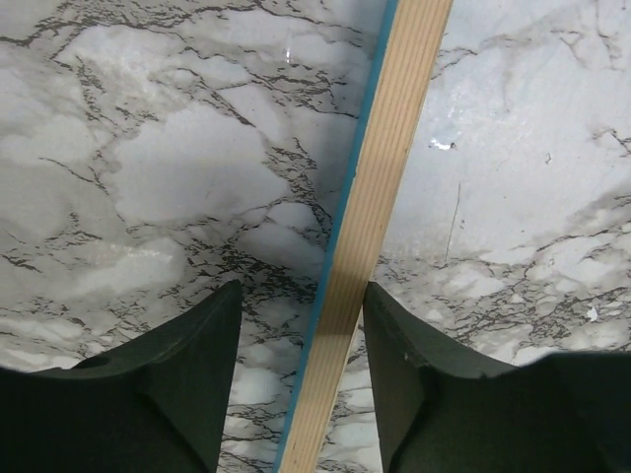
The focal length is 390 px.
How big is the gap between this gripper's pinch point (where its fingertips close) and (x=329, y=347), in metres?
0.025

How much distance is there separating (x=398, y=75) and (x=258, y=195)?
6.2 cm

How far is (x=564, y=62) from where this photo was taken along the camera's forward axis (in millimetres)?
143

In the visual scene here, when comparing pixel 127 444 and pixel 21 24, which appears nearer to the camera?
pixel 127 444

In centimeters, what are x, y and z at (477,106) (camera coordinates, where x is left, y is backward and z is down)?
(-5.9, -14.3, -5.0)

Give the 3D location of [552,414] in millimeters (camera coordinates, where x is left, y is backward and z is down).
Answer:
(-21, -35, 16)

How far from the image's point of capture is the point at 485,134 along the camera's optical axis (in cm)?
14.8

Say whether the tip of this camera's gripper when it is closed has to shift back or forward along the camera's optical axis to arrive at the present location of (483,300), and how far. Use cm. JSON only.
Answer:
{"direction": "forward", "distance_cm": 2.9}

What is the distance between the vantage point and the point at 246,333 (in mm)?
161

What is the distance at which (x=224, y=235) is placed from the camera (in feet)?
0.470

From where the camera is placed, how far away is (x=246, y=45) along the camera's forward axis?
0.121 meters

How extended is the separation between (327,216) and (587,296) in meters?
0.141

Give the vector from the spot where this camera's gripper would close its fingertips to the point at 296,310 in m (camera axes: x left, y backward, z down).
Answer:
(0.003, -0.013, 0.010)

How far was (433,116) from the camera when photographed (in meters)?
0.141

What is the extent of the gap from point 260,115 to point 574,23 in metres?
0.118

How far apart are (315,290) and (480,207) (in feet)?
0.250

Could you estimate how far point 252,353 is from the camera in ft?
0.543

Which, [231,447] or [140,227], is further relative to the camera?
[231,447]

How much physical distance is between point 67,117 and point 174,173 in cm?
3.5

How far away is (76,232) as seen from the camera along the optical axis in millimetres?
133

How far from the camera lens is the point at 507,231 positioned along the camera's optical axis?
166 millimetres

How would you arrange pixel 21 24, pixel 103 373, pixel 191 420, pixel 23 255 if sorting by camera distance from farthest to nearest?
1. pixel 23 255
2. pixel 21 24
3. pixel 191 420
4. pixel 103 373

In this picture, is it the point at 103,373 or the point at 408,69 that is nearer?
the point at 103,373

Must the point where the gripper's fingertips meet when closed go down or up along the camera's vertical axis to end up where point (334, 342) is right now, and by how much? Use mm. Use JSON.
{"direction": "down", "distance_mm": 20}

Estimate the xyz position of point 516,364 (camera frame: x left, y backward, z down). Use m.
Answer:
(-0.102, -0.198, 0.064)

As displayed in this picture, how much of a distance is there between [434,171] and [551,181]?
0.054 metres

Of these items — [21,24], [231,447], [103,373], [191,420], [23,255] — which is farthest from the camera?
[231,447]
